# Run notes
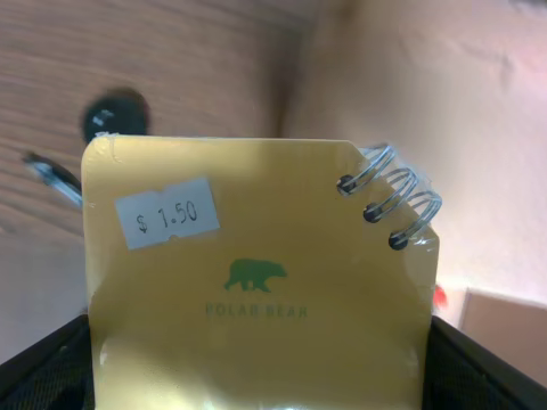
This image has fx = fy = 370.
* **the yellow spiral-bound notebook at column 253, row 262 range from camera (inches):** 3
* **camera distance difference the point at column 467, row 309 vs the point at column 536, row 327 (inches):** 3
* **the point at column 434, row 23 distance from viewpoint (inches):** 8
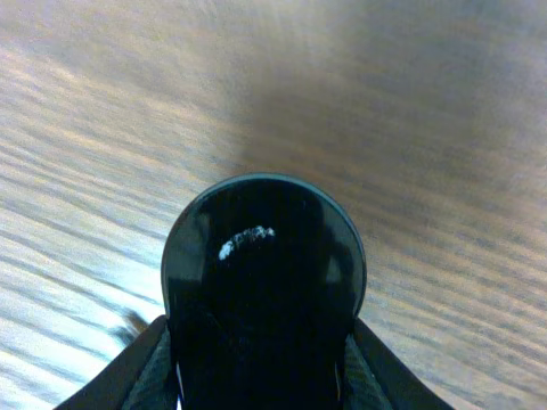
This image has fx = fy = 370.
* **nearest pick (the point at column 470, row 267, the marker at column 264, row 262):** marker at column 264, row 262
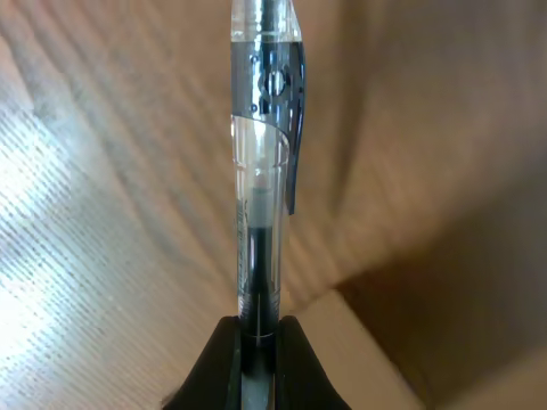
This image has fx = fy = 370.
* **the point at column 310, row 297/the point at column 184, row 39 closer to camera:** point at column 184, row 39
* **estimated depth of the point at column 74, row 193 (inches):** 7
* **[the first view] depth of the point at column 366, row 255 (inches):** 3
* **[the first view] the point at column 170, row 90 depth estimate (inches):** 11
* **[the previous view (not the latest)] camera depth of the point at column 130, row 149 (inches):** 5
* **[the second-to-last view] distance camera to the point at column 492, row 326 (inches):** 5
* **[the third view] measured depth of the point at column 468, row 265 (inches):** 10
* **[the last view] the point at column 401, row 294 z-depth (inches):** 10
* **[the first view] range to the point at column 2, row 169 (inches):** 11
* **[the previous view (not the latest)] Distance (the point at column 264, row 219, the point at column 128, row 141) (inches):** 3
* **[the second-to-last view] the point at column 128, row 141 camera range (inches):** 5
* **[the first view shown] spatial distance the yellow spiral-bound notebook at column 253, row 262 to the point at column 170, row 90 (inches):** 10
